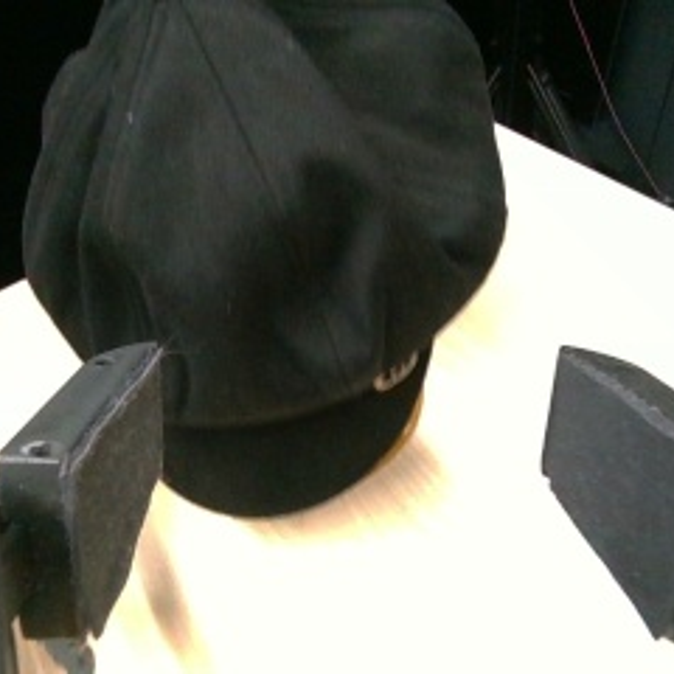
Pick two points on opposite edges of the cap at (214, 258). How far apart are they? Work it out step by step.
True size: about 18.8 cm
Edge pixels: (26, 258), (492, 258)
Size in the image = 492 - 26 = 466 px
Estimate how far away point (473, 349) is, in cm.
40.0
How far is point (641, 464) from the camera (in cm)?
7.8
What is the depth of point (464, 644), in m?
0.286
